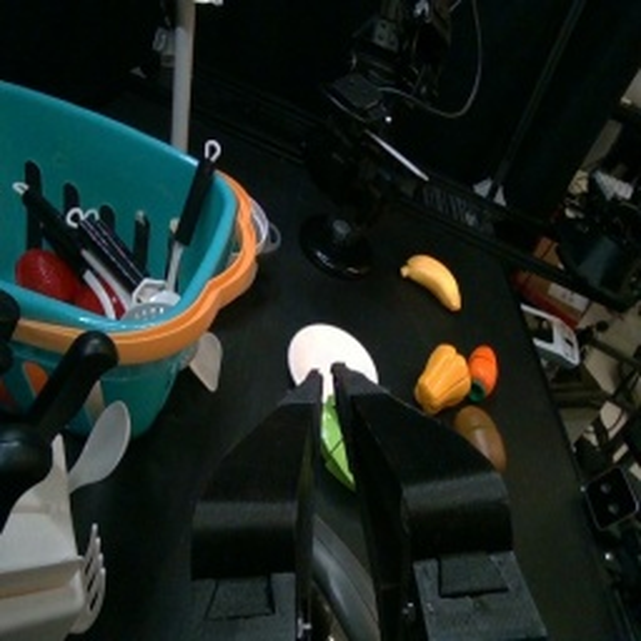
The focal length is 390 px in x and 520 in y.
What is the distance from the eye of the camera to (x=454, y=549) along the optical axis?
0.233ft

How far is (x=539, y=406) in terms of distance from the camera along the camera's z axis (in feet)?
1.682

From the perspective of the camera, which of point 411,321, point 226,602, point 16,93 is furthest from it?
point 411,321

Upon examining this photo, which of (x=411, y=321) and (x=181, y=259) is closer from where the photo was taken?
(x=181, y=259)

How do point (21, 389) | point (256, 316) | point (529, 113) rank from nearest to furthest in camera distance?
point (21, 389), point (256, 316), point (529, 113)

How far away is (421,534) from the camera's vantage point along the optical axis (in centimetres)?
7.1

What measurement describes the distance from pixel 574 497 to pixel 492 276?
32.8 cm

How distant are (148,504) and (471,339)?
1.455 ft

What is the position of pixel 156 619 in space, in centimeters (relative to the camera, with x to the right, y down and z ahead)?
(-10.7, 14.4, 25.2)

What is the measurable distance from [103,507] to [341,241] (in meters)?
0.397

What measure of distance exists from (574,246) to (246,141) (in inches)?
26.30

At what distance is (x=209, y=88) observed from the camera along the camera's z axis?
0.800 meters

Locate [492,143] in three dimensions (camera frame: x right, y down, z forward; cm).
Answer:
(37.0, -29.4, 84.7)

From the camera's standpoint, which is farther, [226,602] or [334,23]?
[334,23]

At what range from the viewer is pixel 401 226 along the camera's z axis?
2.289ft

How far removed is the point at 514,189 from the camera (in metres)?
0.865

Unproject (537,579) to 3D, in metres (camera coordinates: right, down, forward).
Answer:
(0.199, 0.177, 0.359)

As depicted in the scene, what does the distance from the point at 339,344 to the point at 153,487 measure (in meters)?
0.229

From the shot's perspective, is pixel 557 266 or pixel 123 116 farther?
pixel 557 266

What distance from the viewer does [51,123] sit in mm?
331

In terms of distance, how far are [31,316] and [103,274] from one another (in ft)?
0.443

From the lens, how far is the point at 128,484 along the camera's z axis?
0.296m

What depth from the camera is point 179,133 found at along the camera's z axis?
1.612 ft
